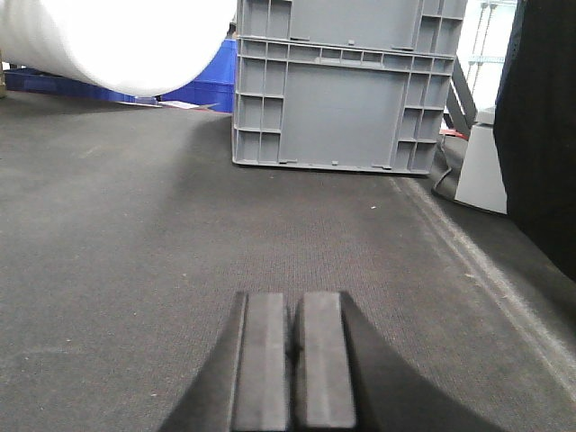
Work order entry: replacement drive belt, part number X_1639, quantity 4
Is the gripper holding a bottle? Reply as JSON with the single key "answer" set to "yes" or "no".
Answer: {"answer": "no"}
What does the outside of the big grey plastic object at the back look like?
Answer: It has smooth flat panels bordered by raised ribs that form small rectangular sections.
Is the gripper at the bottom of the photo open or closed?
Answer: Closed, or very nearly so
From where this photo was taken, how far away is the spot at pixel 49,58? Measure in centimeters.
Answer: about 116.0 cm
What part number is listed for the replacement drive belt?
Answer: The part number listed for the drive belt is X_1639.
